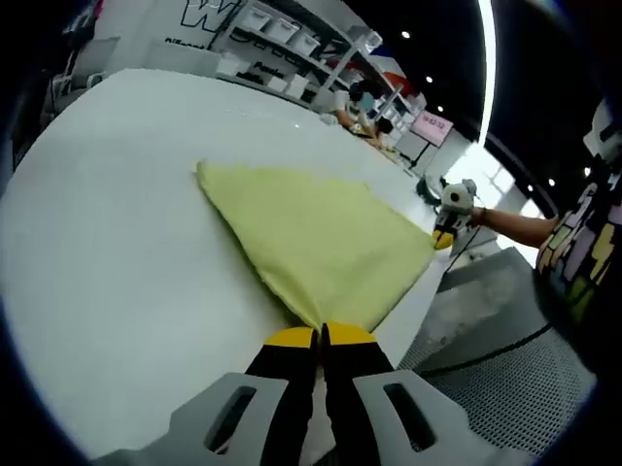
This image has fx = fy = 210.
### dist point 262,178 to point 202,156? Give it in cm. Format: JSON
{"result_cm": 8.4}

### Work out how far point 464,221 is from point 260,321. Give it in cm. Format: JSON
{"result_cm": 44.7}

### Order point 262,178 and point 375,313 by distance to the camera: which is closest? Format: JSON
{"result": "point 375,313"}

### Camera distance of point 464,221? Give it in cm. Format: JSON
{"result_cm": 36.9}

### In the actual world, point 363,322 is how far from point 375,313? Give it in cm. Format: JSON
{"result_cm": 2.0}

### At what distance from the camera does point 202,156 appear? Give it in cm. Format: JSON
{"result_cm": 21.5}

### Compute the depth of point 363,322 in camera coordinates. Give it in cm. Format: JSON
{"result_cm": 13.9}

